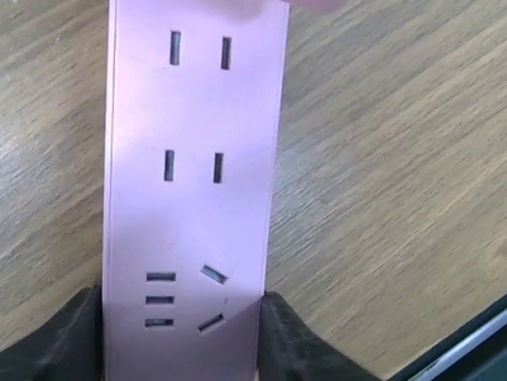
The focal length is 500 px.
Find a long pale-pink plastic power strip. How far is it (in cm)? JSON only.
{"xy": [186, 227], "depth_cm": 12.6}
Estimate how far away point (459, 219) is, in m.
0.177
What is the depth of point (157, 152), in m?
0.121
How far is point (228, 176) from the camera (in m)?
0.126
